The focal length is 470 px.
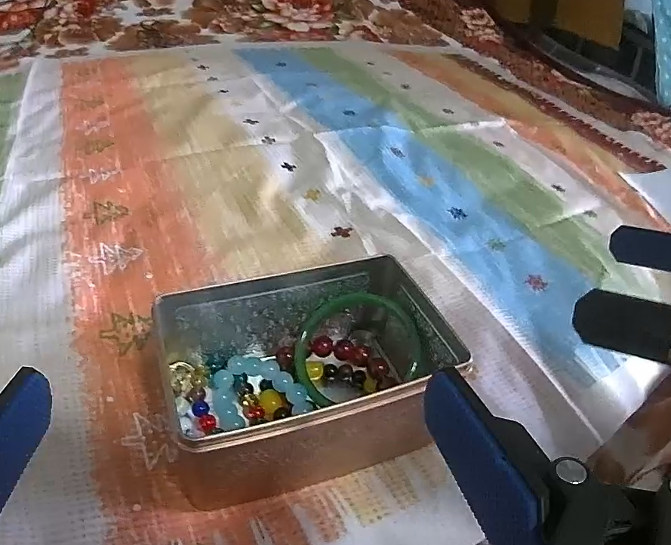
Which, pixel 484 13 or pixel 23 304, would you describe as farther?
pixel 484 13

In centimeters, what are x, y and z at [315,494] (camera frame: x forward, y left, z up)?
(21.8, 0.6, -11.3)

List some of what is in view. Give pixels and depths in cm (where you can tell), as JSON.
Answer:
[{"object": "striped cloth", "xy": [229, 170], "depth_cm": 44.7}, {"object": "light blue bead bracelet", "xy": [260, 370]}, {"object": "open metal tin", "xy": [410, 430], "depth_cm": 22.5}, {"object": "floral blanket", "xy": [229, 7], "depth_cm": 92.1}, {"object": "dark red bead bracelet", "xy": [343, 351]}, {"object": "green bangle", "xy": [350, 309]}]

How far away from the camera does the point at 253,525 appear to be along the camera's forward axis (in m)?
0.20

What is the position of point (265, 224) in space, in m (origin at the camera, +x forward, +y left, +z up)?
(0.391, 0.060, 0.041)

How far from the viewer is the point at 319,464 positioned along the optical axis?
0.681 feet

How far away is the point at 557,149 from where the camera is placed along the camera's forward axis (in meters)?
0.65

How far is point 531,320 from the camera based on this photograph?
0.35m

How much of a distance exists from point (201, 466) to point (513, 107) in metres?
0.82

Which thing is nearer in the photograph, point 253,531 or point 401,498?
point 253,531

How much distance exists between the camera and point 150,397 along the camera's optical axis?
0.24 metres

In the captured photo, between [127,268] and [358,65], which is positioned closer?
[127,268]

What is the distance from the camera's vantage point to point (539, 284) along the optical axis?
38.8 cm

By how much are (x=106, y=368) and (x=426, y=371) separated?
0.18 m

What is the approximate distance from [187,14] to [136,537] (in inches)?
40.00

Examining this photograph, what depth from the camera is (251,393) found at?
0.26m

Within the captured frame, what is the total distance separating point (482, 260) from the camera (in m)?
0.40

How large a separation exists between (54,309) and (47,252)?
0.225ft
